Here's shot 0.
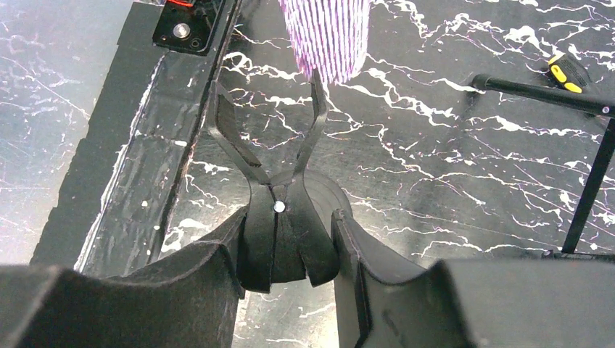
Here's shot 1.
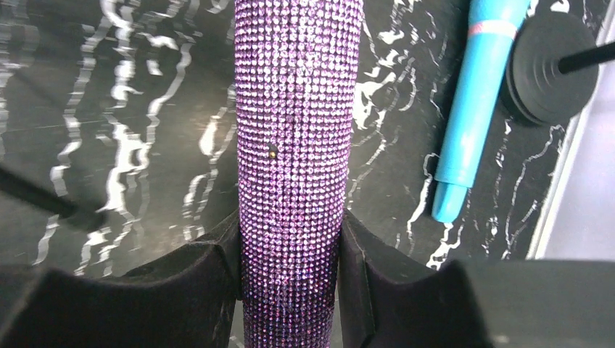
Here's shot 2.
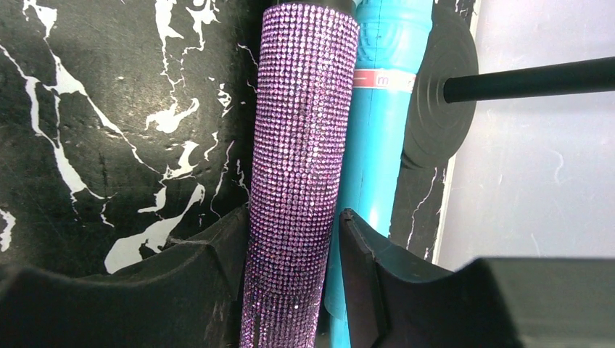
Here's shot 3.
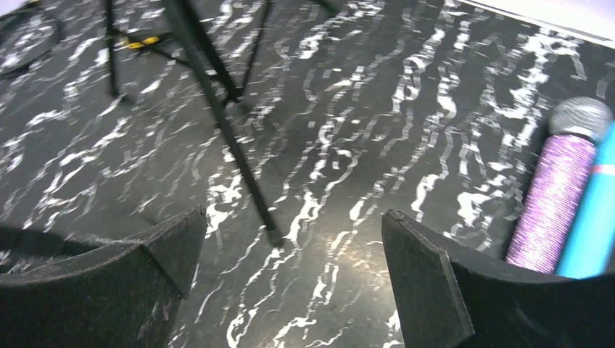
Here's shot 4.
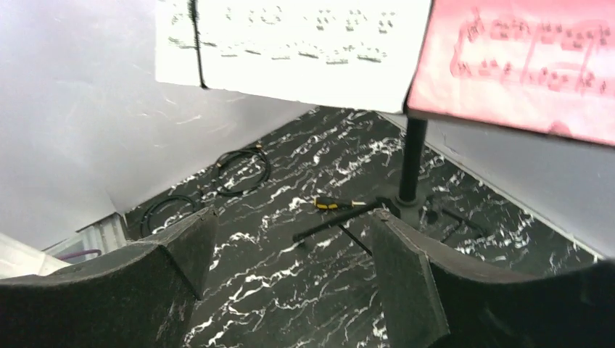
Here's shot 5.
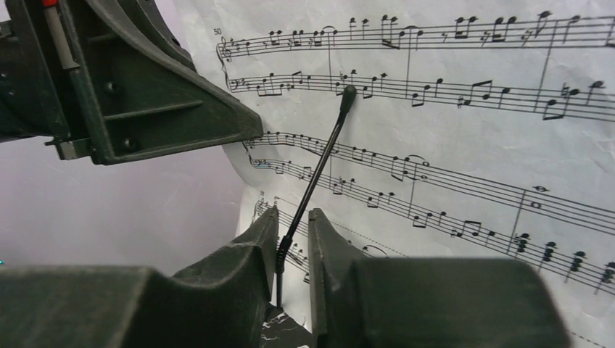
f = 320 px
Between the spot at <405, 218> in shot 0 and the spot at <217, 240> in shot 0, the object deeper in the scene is the spot at <405, 218> in shot 0.
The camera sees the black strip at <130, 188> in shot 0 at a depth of thirty-four centimetres.
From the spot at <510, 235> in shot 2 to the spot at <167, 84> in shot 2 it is thirty-one centimetres.
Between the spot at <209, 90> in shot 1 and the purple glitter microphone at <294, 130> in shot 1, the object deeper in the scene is the spot at <209, 90> in shot 1.
